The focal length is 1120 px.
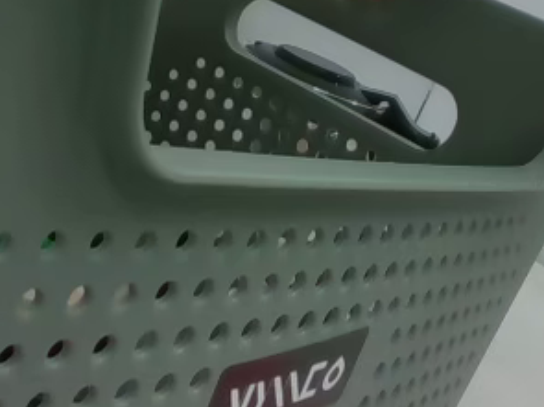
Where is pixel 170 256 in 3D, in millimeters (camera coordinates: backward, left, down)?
(-194, 18, 9)

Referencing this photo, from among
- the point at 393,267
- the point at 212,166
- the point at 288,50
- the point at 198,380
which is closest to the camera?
the point at 212,166

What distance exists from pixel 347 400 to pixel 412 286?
0.033 m

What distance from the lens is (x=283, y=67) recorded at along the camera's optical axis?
58.8cm

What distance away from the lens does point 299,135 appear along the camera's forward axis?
18.17 inches

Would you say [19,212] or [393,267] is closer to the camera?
[19,212]

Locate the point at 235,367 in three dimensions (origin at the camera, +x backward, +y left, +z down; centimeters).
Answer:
(-22.8, 0.7, 3.3)

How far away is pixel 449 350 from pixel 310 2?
17.9 centimetres

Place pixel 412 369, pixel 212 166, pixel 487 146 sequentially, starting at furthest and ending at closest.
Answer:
pixel 487 146, pixel 412 369, pixel 212 166

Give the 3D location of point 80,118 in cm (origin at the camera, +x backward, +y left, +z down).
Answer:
(-16.0, 2.8, -1.2)

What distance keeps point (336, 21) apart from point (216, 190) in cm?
28.4

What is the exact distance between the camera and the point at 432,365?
330mm

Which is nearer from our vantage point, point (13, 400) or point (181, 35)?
point (13, 400)

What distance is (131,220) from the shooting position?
0.595 ft

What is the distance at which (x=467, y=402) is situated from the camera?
58.4 centimetres

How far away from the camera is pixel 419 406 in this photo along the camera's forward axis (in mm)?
340

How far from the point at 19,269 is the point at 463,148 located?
27.6cm

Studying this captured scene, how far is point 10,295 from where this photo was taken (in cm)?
16.9

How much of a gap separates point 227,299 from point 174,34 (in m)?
0.290

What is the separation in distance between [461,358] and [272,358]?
13.2 cm

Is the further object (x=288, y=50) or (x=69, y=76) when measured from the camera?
(x=288, y=50)

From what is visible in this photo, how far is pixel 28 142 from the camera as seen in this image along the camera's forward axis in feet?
0.511

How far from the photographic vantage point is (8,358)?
0.178 metres
